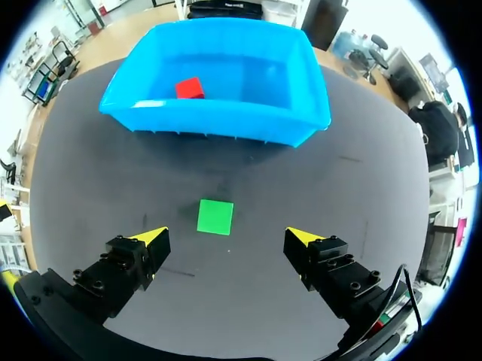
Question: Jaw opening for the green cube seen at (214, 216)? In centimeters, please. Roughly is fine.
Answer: 3

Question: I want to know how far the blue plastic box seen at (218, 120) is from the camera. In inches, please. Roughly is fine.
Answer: 6

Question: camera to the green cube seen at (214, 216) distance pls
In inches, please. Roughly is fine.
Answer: 5

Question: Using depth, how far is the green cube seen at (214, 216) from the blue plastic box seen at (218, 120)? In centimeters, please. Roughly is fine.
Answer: 9

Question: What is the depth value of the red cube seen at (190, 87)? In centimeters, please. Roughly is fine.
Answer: 16

